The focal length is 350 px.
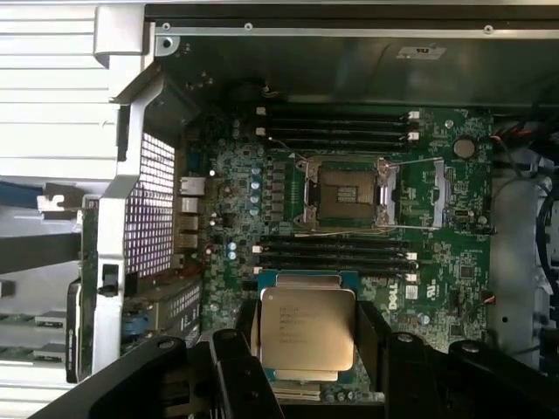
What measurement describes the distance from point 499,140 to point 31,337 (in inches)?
20.67

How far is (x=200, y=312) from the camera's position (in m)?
0.351

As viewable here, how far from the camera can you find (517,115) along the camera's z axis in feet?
1.135

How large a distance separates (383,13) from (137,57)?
149 millimetres

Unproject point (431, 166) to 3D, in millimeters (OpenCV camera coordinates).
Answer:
(153, -47, 343)

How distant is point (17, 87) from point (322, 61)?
1.202 ft

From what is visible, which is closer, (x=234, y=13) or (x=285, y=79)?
(x=234, y=13)

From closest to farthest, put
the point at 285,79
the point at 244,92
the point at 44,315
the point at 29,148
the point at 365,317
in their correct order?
the point at 365,317
the point at 285,79
the point at 244,92
the point at 44,315
the point at 29,148

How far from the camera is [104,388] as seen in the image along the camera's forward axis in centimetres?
7.5

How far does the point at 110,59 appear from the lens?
0.694 ft

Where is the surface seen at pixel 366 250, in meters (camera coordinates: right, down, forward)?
(0.087, 0.037, 0.342)

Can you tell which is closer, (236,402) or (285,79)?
(236,402)

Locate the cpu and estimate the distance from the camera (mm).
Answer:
(307, 330), 136 mm

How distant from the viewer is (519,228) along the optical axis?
1.127ft

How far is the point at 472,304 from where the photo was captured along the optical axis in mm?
336

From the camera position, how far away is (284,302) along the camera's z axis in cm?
13.7

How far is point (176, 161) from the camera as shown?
32.4 cm

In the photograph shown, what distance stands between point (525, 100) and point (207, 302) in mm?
367
